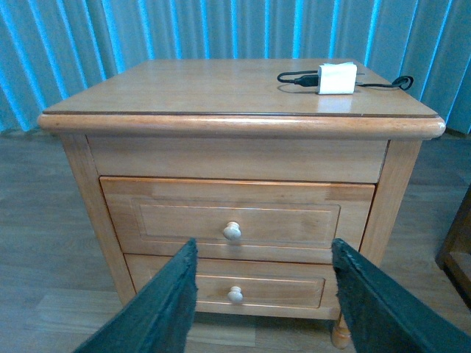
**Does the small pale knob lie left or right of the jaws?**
Left.

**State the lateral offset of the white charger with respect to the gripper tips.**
Right by 126 mm.

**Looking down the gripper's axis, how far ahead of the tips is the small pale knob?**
248 mm.

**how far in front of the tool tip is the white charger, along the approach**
329 mm.

